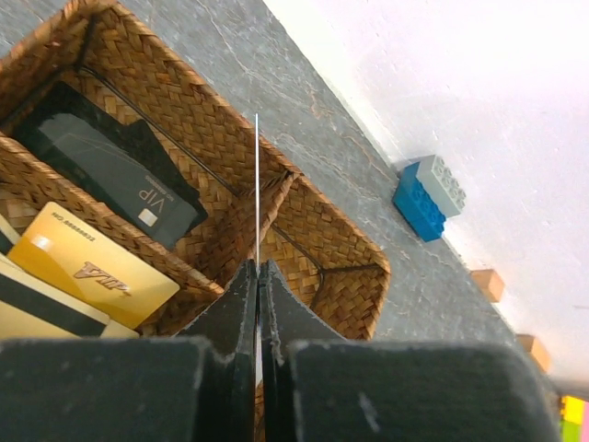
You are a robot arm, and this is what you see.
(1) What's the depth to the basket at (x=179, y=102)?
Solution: 24.8 cm
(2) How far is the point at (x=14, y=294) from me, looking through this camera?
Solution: 20.7 cm
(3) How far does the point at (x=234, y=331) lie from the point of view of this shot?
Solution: 8.1 cm
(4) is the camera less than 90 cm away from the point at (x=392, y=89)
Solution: yes
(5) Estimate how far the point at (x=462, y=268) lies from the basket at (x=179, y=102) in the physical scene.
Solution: 39.7 cm
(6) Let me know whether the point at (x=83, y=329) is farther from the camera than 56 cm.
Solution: no
